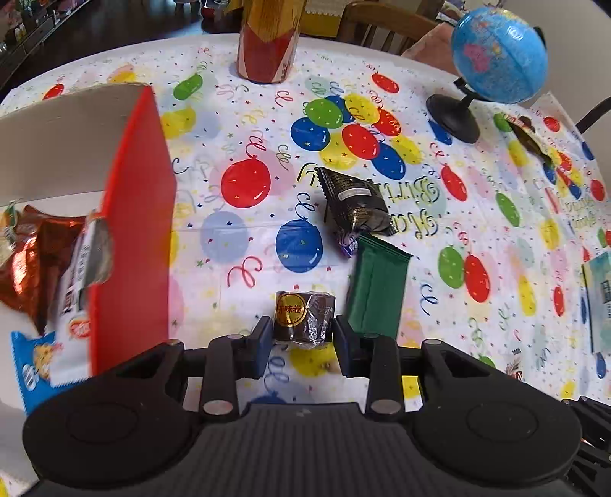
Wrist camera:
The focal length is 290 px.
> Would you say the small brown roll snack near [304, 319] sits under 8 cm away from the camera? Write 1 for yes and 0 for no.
0
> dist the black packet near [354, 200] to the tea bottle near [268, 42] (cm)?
Straight line: 20.6 cm.
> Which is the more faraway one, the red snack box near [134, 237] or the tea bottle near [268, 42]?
The tea bottle.
